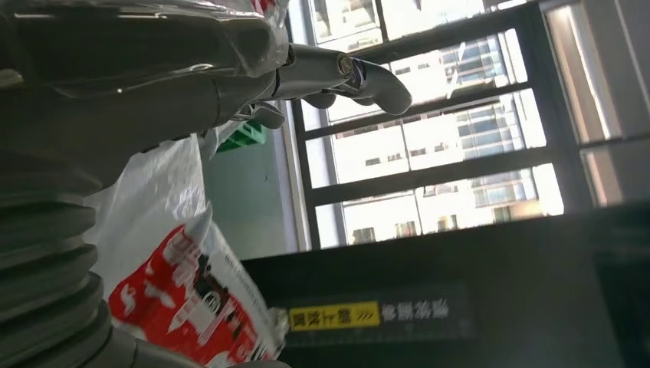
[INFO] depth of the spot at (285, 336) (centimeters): 33
